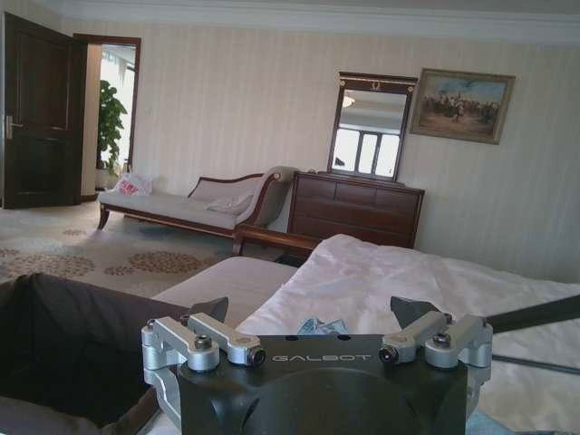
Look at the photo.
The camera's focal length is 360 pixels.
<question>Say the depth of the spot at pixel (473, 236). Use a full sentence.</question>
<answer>The spot at pixel (473, 236) appears at a camera distance of 3.36 m.</answer>
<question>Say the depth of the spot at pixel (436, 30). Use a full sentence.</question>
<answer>The spot at pixel (436, 30) appears at a camera distance of 3.22 m.</answer>
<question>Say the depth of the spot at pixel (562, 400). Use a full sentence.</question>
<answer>The spot at pixel (562, 400) appears at a camera distance of 0.63 m.</answer>
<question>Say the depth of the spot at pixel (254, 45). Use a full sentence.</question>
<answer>The spot at pixel (254, 45) appears at a camera distance of 3.63 m.</answer>
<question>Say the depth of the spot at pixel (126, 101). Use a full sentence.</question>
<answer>The spot at pixel (126, 101) appears at a camera distance of 4.93 m.</answer>
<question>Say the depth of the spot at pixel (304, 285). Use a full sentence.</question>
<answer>The spot at pixel (304, 285) appears at a camera distance of 0.99 m.</answer>
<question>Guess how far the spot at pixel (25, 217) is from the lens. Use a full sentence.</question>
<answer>The spot at pixel (25, 217) is at a depth of 3.49 m.</answer>
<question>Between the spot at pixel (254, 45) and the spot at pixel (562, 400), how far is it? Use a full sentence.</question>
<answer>The distance separating the spot at pixel (562, 400) and the spot at pixel (254, 45) is roughly 3.77 m.</answer>
